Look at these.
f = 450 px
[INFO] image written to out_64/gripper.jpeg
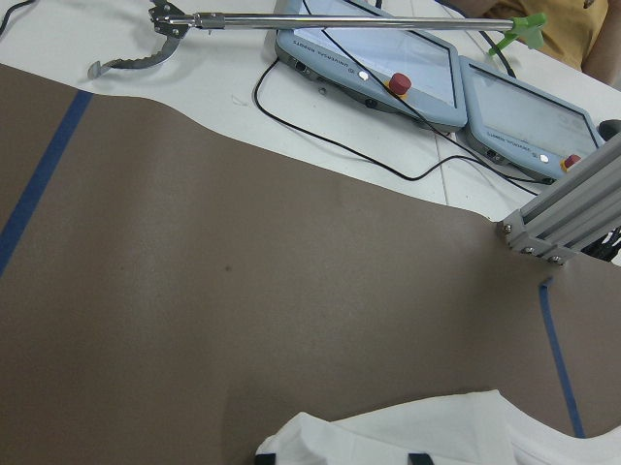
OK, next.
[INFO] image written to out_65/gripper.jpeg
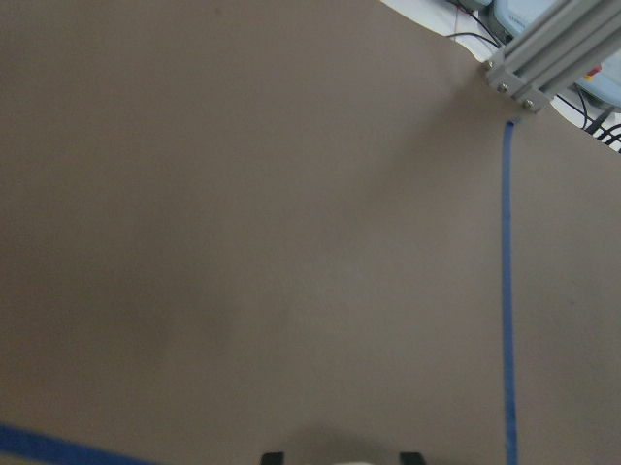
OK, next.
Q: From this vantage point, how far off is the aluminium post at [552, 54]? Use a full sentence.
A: The aluminium post at [552, 54] sits 0.392 m from the camera.
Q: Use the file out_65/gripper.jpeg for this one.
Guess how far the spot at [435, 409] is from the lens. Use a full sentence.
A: The depth at the spot at [435, 409] is 0.285 m.
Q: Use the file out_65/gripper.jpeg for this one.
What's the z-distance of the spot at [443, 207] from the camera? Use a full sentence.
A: Looking through the camera, the spot at [443, 207] is about 0.357 m away.
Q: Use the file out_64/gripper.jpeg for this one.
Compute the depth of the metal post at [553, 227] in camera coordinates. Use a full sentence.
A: The camera sees the metal post at [553, 227] at a depth of 0.384 m.
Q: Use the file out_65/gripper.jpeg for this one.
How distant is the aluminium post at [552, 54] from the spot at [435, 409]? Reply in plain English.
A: Straight-line distance, the spot at [435, 409] to the aluminium post at [552, 54]: 0.317 m.
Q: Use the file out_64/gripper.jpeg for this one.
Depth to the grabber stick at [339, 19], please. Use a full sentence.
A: The z-distance from the camera to the grabber stick at [339, 19] is 0.620 m.
